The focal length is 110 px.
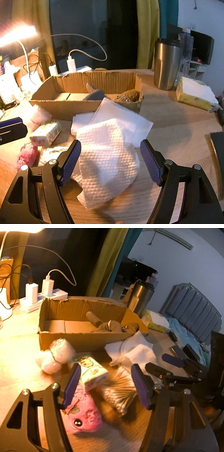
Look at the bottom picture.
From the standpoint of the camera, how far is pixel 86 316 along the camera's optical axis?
0.932 feet

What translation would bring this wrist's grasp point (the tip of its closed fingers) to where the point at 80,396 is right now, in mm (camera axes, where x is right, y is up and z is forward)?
(-35, -46, 0)

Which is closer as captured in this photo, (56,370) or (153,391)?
(153,391)

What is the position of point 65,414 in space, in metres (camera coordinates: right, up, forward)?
(-0.069, -0.114, 0.120)

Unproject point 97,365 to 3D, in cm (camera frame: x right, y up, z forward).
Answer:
(-2.3, -4.2, 16.9)

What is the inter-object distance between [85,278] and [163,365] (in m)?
0.92

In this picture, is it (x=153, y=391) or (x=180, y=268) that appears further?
(x=180, y=268)

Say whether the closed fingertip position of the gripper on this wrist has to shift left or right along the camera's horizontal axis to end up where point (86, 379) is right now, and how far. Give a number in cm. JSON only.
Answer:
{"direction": "left", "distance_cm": 2.7}

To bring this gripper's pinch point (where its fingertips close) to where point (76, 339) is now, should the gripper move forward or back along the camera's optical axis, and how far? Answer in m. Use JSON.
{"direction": "forward", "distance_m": 0.048}

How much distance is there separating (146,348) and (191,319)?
2.21 meters

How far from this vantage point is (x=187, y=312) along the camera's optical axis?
168.2 cm

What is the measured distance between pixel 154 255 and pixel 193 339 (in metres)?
1.74

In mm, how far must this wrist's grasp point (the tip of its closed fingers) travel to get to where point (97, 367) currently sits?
39

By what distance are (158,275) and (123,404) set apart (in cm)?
215.6

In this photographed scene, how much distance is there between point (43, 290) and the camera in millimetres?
296

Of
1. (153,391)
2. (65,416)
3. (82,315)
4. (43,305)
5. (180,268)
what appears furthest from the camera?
(180,268)

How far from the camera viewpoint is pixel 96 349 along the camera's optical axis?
0.780 feet

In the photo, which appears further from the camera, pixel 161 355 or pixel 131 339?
pixel 161 355

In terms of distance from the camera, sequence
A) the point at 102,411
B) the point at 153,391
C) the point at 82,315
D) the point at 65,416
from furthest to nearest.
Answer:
the point at 82,315 > the point at 102,411 > the point at 65,416 > the point at 153,391

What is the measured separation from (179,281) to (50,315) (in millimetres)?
2212

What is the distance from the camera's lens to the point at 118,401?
145mm

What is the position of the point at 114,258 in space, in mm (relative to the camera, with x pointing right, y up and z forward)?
(39, 754, 765)

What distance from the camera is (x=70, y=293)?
79.9 centimetres

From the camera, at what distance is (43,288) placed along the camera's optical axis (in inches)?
11.49

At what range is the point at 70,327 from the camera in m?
0.26

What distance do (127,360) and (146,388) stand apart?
127mm

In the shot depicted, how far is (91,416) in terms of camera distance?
0.11m
